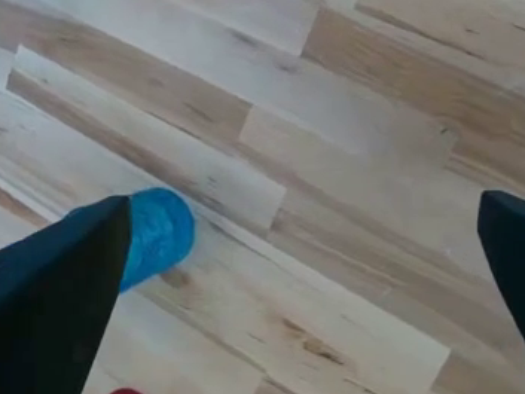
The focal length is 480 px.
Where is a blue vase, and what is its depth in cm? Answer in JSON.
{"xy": [153, 234], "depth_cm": 33.0}
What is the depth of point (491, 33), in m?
0.296
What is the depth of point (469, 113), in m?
0.302
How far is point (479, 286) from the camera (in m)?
0.304
